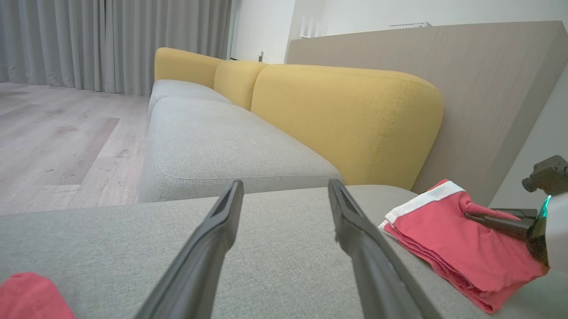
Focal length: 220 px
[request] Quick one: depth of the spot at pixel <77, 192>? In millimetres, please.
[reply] About 838 mm.
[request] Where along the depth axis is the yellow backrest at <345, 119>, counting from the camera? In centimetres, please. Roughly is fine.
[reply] I'd say 77 cm.
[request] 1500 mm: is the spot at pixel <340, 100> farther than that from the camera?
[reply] no
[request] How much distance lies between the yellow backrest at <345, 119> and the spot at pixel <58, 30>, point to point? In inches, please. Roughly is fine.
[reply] Around 136 in, point to point.
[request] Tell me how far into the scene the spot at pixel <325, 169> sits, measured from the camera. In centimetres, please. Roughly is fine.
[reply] I'd estimate 69 cm.
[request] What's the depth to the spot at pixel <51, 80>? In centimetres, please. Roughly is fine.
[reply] Approximately 243 cm.
